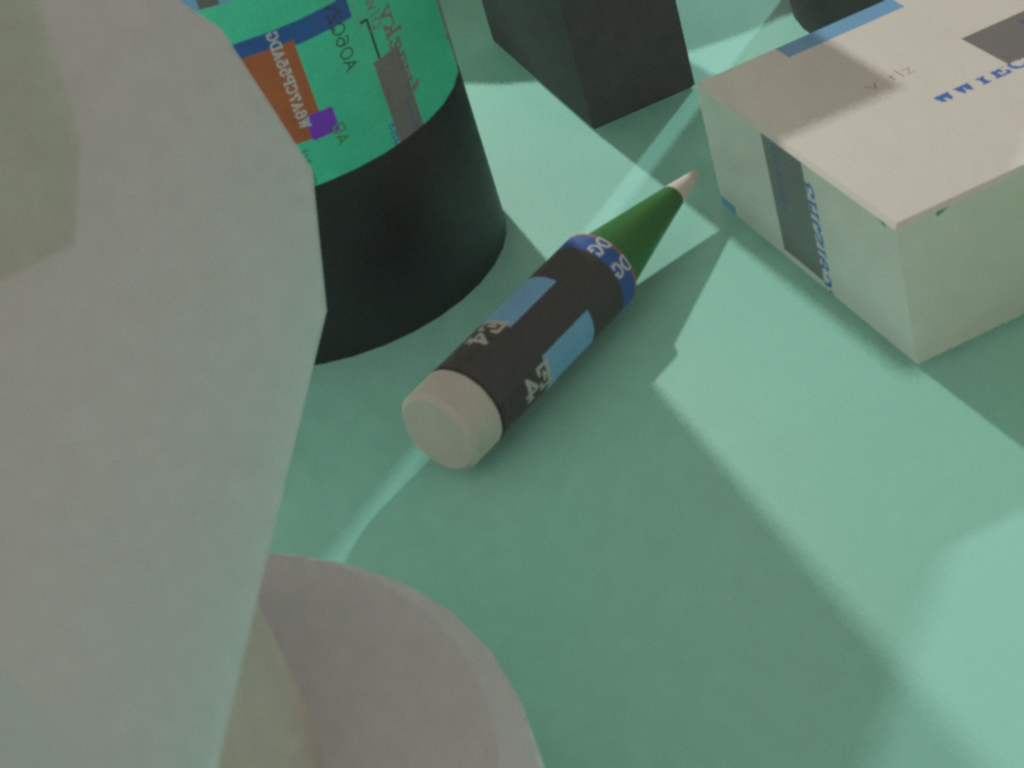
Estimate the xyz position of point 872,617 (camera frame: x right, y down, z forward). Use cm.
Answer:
(5.5, 3.6, 28.1)

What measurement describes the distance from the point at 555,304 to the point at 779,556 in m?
0.074

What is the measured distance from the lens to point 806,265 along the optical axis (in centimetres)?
35.8

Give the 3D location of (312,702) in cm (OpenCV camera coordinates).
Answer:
(-2.7, 4.3, 24.6)

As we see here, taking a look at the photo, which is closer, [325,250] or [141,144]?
[141,144]

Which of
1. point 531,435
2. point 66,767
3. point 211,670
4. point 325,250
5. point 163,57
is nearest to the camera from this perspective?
point 66,767

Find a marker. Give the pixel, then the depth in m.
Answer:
(536, 333), 0.341 m

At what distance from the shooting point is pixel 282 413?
0.213 m

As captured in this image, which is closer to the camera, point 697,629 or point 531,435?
point 697,629

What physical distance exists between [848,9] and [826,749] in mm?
216

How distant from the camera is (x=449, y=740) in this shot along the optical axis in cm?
23.4

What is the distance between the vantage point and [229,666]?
0.185m

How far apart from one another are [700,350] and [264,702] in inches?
6.18

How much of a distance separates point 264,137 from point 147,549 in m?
0.073

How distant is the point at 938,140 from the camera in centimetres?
32.9

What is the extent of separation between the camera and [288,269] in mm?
216

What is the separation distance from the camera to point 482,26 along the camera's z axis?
497 millimetres

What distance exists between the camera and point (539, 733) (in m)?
0.280
